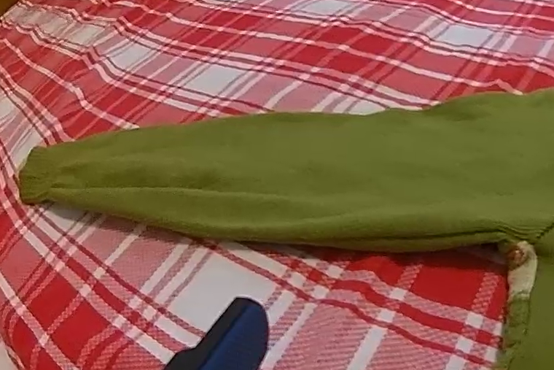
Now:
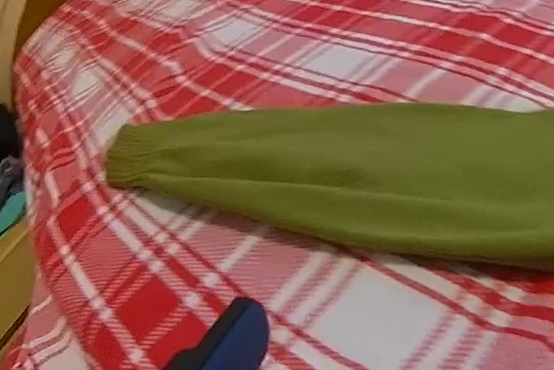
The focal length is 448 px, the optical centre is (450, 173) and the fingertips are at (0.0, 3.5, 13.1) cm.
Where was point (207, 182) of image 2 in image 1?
[97, 192]
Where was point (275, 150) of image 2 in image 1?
[152, 162]
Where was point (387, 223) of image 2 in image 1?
[231, 216]
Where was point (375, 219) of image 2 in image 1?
[222, 213]
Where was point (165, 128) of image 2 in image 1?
[66, 148]
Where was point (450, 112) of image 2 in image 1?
[299, 119]
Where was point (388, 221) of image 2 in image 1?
[232, 214]
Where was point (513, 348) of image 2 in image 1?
[327, 316]
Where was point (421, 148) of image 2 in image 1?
[269, 152]
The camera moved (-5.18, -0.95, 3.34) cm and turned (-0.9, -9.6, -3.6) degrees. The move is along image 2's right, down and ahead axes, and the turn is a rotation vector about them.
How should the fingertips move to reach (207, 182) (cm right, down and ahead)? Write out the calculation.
Match in image 1: (97, 192)
Lens distortion: too large to triangulate
Estimated depth ~ 21.9 cm
Right of the camera ~ -13.3 cm
Down from the camera ~ 0.5 cm
From the fingertips = (right, down, depth) - fingertips = (-13.3, 0.5, 21.9) - (0.0, 3.5, 13.1) = (-13.3, -3.0, 8.8) cm
Between the fingers? no
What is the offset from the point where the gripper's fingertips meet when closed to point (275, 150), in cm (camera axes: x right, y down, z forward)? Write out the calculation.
Match in image 1: (152, 162)
Lens distortion: too large to triangulate
Estimated depth ~ 24.4 cm
Right of the camera ~ -10.1 cm
Down from the camera ~ -1.3 cm
From the fingertips = (right, down, depth) - fingertips = (-10.1, -1.3, 24.4) - (0.0, 3.5, 13.1) = (-10.1, -4.8, 11.3) cm
Between the fingers? no
